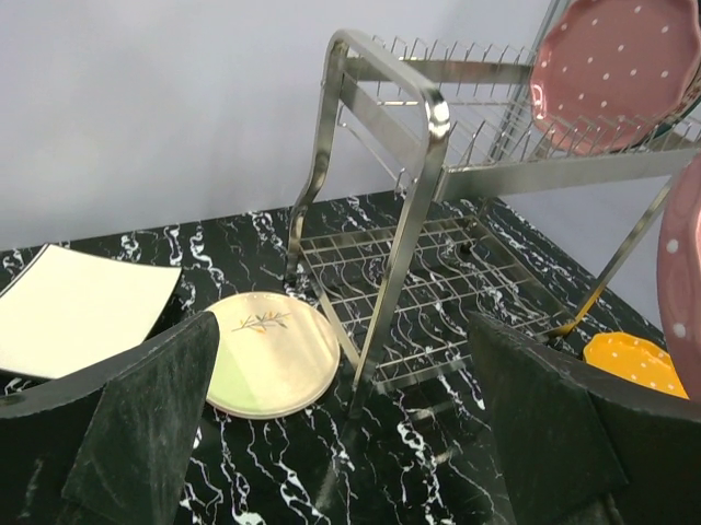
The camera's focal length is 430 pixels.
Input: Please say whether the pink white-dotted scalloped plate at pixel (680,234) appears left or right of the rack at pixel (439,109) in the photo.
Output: Right
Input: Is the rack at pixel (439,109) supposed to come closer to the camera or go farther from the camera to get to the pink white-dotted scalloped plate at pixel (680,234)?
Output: Closer
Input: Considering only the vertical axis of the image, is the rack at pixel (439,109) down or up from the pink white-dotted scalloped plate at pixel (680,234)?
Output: Up
